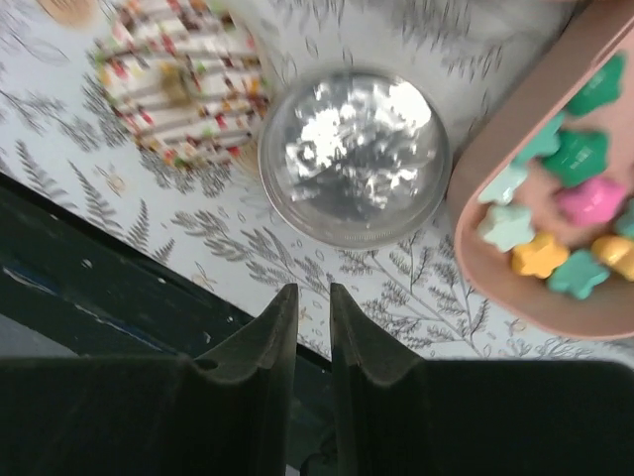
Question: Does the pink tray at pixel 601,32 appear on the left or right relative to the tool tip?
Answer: right

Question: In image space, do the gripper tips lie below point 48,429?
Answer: no

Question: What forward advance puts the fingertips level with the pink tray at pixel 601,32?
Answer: 1.7 in

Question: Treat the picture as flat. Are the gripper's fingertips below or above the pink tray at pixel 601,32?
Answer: below

